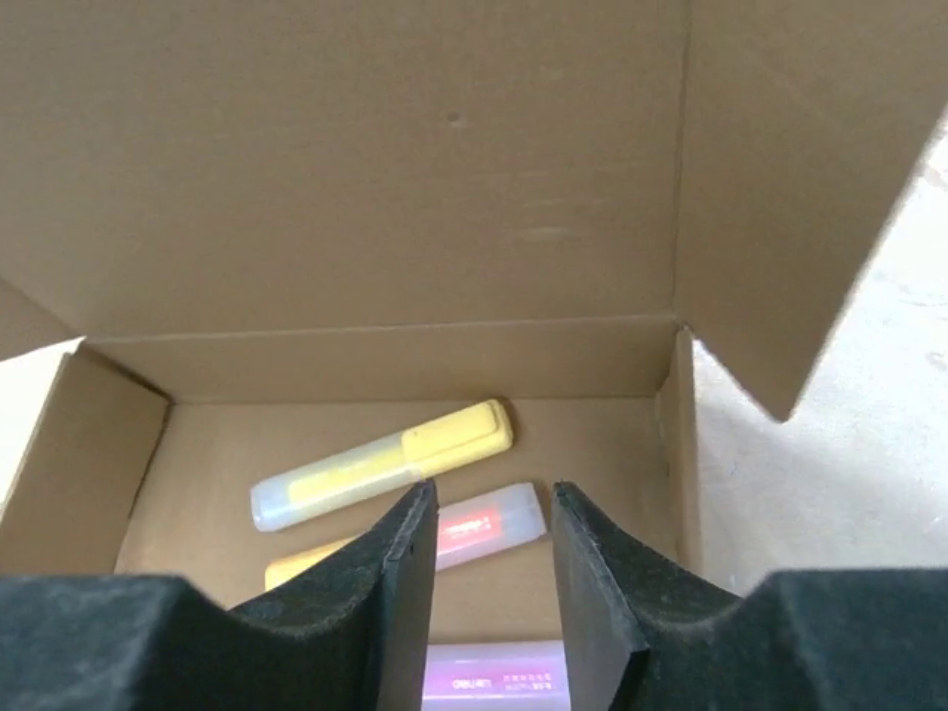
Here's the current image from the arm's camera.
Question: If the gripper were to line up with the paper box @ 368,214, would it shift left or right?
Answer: left

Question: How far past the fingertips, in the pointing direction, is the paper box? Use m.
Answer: 0.079 metres

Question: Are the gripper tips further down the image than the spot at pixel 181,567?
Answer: no

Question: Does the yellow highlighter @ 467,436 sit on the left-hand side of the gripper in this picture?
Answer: yes

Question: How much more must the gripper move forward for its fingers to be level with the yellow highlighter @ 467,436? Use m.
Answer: 0.080 metres

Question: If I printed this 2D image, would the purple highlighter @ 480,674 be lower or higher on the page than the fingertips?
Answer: lower

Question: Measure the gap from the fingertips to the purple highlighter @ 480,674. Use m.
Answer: 0.124 metres

